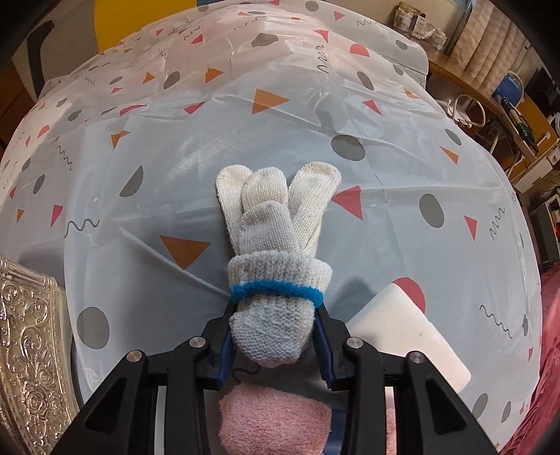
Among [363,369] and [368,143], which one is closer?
[363,369]

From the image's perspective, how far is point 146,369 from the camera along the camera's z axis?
2.41 inches

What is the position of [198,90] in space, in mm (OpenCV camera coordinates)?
(-87, -174, 186)

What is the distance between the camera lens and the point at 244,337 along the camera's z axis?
0.086m

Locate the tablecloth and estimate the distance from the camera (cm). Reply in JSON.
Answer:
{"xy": [403, 158], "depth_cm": 16.5}

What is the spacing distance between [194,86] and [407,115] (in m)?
0.260

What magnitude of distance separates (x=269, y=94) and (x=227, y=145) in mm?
63

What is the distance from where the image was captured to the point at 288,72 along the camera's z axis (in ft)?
0.500

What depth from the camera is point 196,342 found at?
77 millimetres

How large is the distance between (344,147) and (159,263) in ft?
0.552

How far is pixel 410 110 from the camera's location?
199mm

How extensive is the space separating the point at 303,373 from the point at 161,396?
0.308 ft

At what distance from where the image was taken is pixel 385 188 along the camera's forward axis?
152 mm

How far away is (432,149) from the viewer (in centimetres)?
17.6

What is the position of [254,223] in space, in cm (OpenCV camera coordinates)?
(-1.1, -1.2, 11.7)

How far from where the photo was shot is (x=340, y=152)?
160 millimetres

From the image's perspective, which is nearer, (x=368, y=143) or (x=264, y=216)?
(x=264, y=216)

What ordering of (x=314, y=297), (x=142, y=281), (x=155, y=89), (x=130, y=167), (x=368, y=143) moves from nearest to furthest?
(x=314, y=297) < (x=142, y=281) < (x=130, y=167) < (x=368, y=143) < (x=155, y=89)

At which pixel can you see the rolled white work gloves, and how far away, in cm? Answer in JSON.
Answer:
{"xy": [277, 252], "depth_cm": 9.6}
